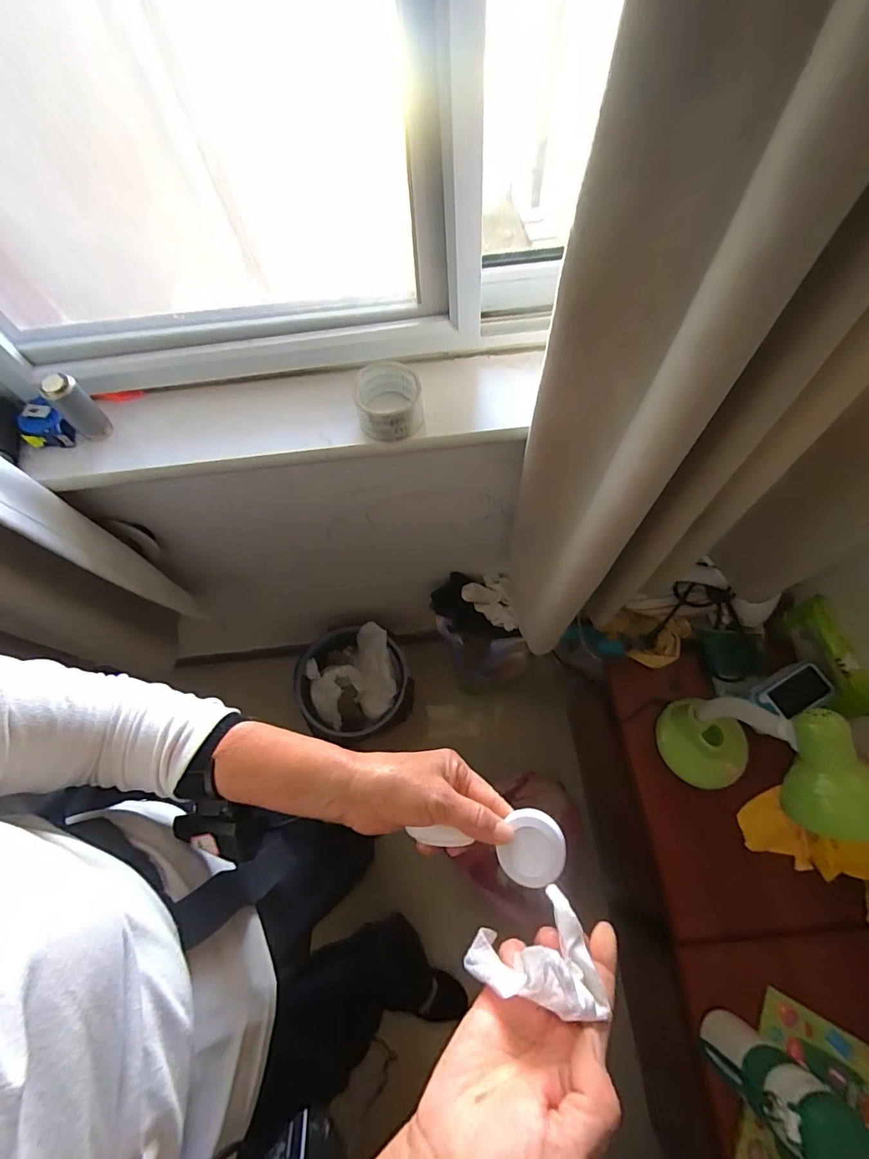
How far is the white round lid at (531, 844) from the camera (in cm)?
32.3
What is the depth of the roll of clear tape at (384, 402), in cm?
59.0
